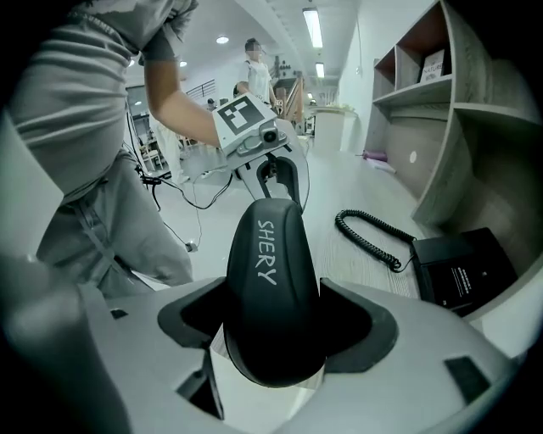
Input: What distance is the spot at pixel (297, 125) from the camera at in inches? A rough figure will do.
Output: About 120 inches.
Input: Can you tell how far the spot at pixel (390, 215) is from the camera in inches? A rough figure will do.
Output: Around 9 inches.
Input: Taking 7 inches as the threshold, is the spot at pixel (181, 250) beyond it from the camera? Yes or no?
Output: Yes
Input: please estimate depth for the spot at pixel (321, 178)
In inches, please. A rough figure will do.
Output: 15 inches, roughly.
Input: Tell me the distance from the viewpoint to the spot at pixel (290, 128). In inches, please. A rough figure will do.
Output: Depth: 22 inches.
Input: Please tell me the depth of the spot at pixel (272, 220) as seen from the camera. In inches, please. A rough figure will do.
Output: It's roughly 4 inches from the lens.
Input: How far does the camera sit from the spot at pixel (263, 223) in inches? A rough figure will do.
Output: The depth is 4 inches.
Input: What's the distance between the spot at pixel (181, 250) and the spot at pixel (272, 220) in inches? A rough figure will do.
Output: It comes to 21 inches.
